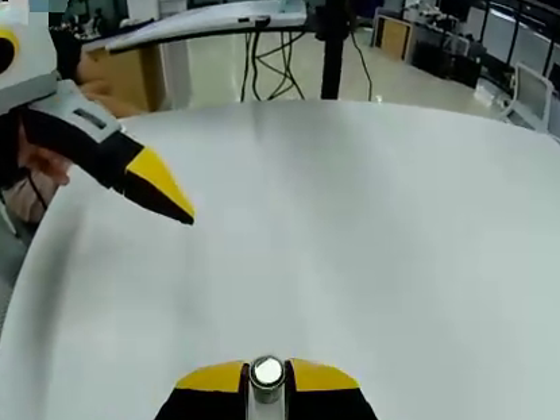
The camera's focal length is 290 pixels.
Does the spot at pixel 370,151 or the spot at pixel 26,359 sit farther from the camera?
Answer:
The spot at pixel 370,151.
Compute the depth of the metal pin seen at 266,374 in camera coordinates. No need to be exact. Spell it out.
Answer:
Eleven centimetres.
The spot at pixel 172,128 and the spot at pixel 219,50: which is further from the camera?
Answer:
The spot at pixel 219,50.
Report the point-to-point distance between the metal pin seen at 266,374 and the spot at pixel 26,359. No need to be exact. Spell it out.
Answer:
Eighteen centimetres.
